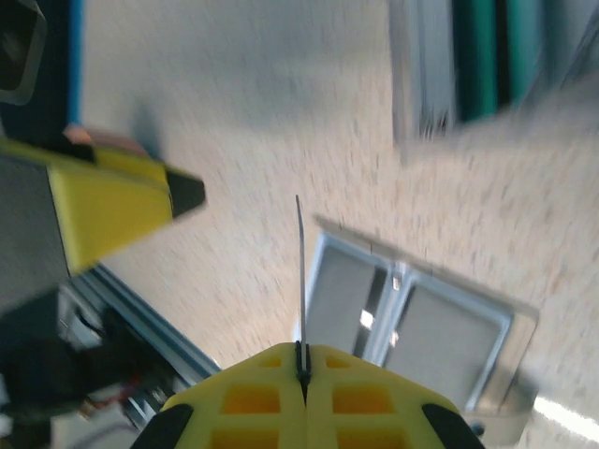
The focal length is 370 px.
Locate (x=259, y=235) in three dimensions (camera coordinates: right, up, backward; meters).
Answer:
(-0.036, -0.006, -0.323)

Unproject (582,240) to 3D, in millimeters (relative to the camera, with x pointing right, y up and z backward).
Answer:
(136, -6, -176)

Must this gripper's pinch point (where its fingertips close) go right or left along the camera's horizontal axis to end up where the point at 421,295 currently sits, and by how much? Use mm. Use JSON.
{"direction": "right", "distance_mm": 72}

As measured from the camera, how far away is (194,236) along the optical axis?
0.390 m

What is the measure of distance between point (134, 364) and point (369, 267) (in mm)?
376

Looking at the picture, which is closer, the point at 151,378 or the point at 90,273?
the point at 151,378

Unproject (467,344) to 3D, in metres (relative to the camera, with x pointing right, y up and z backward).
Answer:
(0.095, -0.067, -0.208)

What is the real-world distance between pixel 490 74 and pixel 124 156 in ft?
0.579

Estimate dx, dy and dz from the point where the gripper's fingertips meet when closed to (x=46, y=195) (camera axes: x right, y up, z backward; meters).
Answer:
(-0.081, 0.045, -0.020)

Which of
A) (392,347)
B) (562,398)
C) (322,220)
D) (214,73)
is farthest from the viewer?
(214,73)

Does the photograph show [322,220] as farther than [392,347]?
Yes

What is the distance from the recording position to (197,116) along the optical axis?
1.217 feet

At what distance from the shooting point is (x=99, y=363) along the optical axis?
44.3cm

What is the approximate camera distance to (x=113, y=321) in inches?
20.67

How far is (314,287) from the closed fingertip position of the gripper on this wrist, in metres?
0.184

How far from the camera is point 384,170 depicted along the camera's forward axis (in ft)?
0.792

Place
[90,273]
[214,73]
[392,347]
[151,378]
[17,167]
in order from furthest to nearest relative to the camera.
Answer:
[90,273] → [151,378] → [214,73] → [392,347] → [17,167]

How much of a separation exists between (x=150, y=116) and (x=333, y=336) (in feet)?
1.102

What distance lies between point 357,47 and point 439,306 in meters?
0.178

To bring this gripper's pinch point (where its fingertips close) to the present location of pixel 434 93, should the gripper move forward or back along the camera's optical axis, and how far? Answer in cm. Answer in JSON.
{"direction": "forward", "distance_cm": 6.8}

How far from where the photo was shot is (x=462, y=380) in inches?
8.30

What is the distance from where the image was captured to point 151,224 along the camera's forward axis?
0.135 m

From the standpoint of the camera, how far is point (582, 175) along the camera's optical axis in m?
0.174

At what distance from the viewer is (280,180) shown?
11.90 inches

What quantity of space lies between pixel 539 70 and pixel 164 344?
457mm

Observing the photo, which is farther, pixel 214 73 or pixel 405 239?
pixel 214 73

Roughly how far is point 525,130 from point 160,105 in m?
0.370
